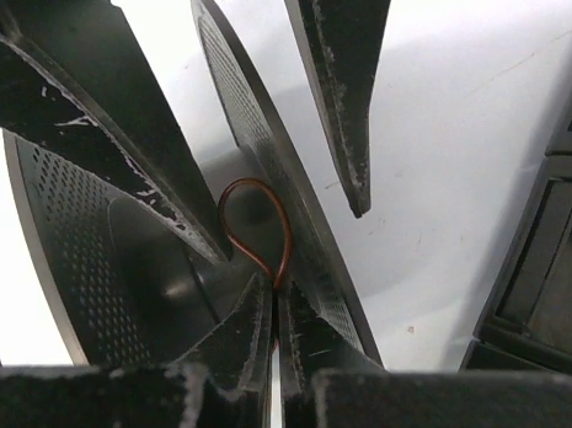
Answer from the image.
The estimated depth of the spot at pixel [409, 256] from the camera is 0.312 m.
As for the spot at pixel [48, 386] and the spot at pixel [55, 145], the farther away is the spot at pixel [55, 145].
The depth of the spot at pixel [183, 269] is 0.173 m.
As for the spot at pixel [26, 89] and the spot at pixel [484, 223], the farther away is the spot at pixel [484, 223].
